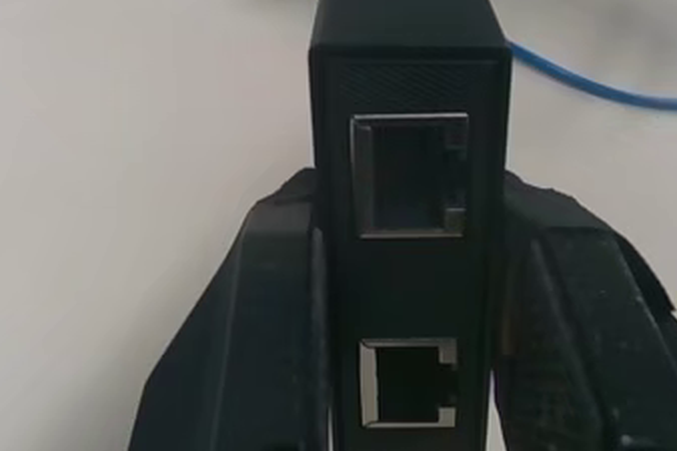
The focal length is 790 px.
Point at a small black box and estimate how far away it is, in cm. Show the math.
Location: (411, 59)
Endpoints: (317, 199), (501, 199)
Size in the image = 501 - 317 = 184 px
Real size ≈ 1.9 cm
Distance = focal length · real size / size in the image = 790 · 1.9 / 184 = 8.2 cm
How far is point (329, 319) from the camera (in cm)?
8.4
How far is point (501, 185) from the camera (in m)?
0.080
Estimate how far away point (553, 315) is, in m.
0.067
